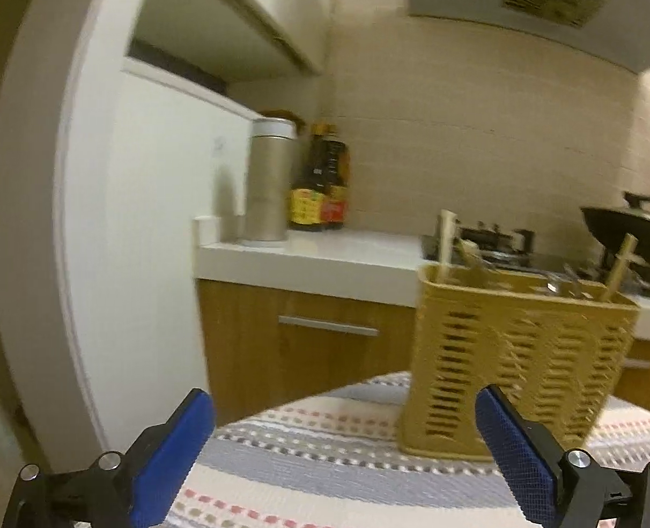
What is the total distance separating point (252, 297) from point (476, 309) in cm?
35.0

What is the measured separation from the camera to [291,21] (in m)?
0.67

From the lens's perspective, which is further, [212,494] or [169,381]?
[169,381]

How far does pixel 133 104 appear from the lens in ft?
1.04

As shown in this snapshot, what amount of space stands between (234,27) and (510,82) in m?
0.80

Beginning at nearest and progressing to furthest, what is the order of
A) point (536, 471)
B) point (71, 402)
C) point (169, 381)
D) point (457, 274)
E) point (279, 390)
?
1. point (536, 471)
2. point (457, 274)
3. point (71, 402)
4. point (169, 381)
5. point (279, 390)

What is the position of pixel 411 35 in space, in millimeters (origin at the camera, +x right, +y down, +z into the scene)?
(257, -747, 852)

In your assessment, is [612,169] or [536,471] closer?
[536,471]

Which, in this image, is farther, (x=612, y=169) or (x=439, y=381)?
(x=612, y=169)

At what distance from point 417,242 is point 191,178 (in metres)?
0.48

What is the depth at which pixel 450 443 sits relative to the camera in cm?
21.8

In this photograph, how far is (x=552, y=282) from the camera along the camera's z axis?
0.770ft

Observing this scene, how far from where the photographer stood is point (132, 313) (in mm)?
363

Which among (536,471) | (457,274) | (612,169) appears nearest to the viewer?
(536,471)

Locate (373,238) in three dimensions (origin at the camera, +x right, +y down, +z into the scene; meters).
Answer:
(0.107, -0.058, 0.724)

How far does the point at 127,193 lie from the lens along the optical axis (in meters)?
0.34

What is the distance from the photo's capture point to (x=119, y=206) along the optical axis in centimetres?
33.1

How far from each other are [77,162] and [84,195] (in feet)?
0.12

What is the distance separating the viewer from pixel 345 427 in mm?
265

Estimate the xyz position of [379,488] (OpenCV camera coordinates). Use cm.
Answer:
(3.8, 16.0, 19.5)

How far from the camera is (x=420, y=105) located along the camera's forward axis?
2.917ft

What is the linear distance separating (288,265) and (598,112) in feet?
3.59

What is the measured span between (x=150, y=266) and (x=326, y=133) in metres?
0.62
